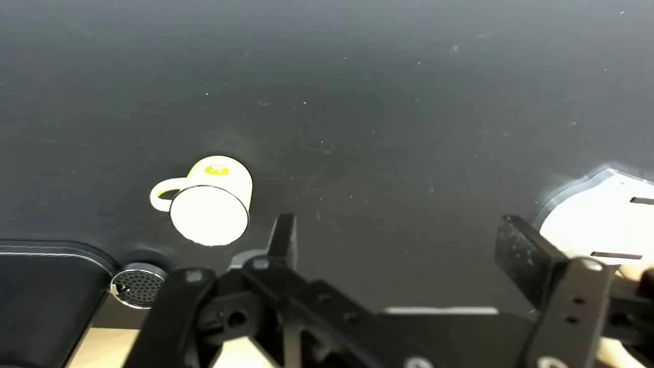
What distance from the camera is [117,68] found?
0.44m

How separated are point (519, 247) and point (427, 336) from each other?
7.6cm

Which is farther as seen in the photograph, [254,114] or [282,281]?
[254,114]

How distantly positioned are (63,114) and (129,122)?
0.08m

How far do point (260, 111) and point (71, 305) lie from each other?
386mm

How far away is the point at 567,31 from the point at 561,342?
0.49 metres

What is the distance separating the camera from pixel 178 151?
1.661 ft

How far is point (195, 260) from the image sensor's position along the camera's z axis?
0.62 meters

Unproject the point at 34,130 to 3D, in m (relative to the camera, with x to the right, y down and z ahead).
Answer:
(-0.376, -0.071, 0.479)

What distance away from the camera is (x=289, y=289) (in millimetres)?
98

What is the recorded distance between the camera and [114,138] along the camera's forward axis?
491 mm

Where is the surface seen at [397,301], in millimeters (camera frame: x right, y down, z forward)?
(129, 220, 709)

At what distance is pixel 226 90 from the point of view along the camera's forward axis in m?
0.46

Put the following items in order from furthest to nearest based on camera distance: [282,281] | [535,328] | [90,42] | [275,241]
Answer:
[90,42]
[275,241]
[282,281]
[535,328]

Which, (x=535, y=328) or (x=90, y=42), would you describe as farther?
(x=90, y=42)

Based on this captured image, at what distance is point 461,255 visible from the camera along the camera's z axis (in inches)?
25.57

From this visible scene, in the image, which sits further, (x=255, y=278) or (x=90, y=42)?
(x=90, y=42)

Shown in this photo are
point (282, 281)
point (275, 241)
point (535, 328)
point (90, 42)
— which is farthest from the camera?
point (90, 42)

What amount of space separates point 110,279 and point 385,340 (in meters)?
0.66

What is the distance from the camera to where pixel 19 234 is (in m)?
0.57

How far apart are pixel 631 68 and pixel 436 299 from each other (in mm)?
470

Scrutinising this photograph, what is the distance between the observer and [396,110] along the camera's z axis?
19.39 inches

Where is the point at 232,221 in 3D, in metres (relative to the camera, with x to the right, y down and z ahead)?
(-0.121, 0.044, 0.466)
